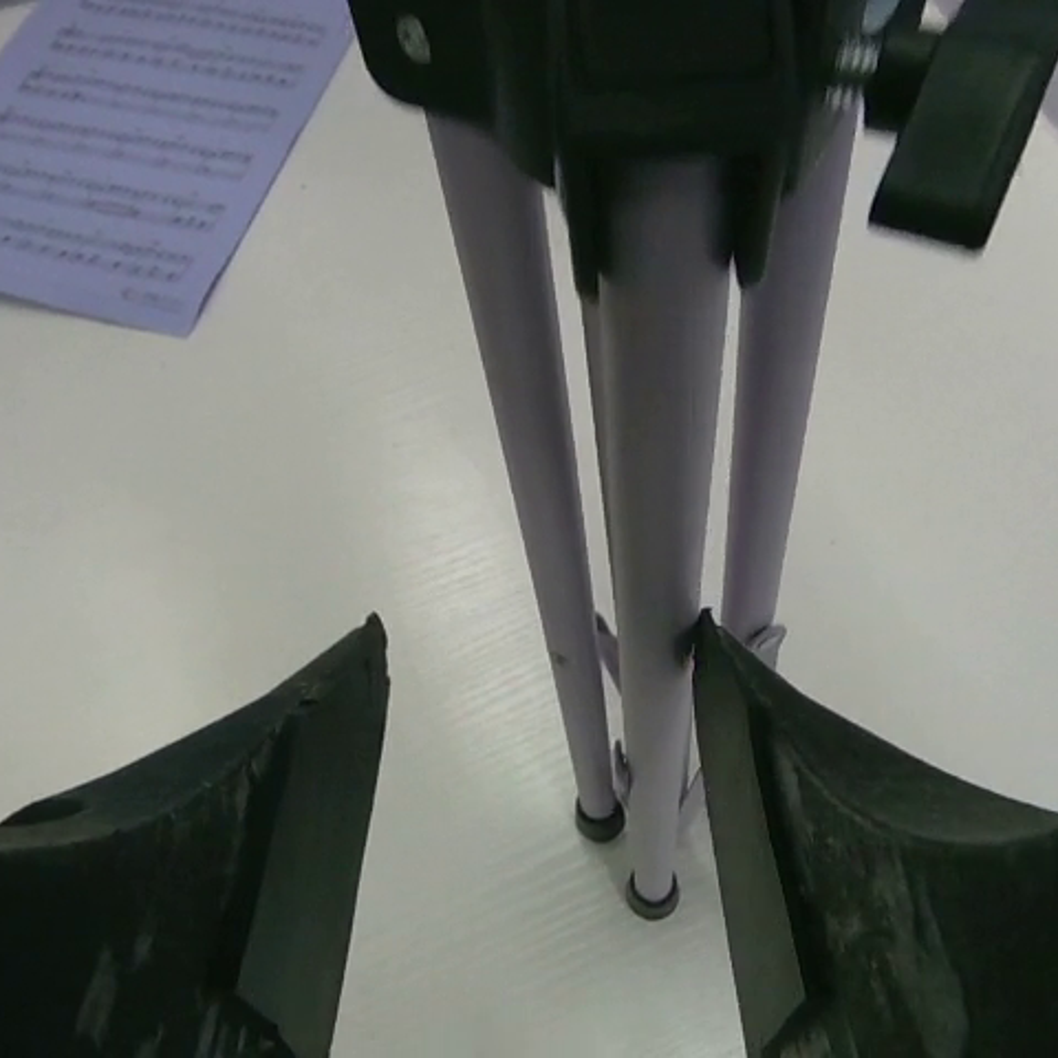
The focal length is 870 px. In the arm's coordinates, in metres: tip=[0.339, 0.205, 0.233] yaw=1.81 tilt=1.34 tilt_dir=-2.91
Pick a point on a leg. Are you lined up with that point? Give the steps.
Leg: pixel (781, 314)
Going straight down, the gripper lands at: (549, 834)
Offset right in the picture ≈ 0.041 m
Offset up in the picture ≈ 0.051 m
Picture right, in the arm's axes = (cos(yaw), sin(yaw)) = (cos(1.81), sin(1.81)) = (-0.237, 0.972)
Picture up, in the arm's axes = (-sin(yaw), cos(yaw)) = (-0.972, -0.237)
Move = offset right × picture right + offset up × picture up = 0.041 × (-0.237, 0.972) + 0.051 × (-0.972, -0.237) = (-0.059, 0.028) m
Target = tip + move = (0.339, 0.205) + (-0.059, 0.028) = (0.280, 0.233) m
Length of the move = √((-0.059)² + 0.028²) = 0.065 m
Lined up (within 0.02 m)? 0.065 ≥ 0.02, so no
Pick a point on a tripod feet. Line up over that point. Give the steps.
Tripod feet: pixel (649, 909)
Going straight down, the gripper lands at: (549, 834)
Offset right in the picture ≈ 0.037 m
Offset up in the picture ≈ -0.029 m
Picture right, in the arm's axes = (cos(yaw), sin(yaw)) = (cos(1.81), sin(1.81)) = (-0.237, 0.972)
Picture up, in the arm's axes = (-sin(yaw), cos(yaw)) = (-0.972, -0.237)
Move = offset right × picture right + offset up × picture up = 0.037 × (-0.237, 0.972) + (-0.029) × (-0.972, -0.237) = (0.019, 0.043) m
Target = tip + move = (0.339, 0.205) + (0.019, 0.043) = (0.358, 0.248) m
Length of the move = √(0.019² + 0.043²) = 0.047 m
Lined up to begin with (within 0.02 m)? 0.047 ≥ 0.02, so no
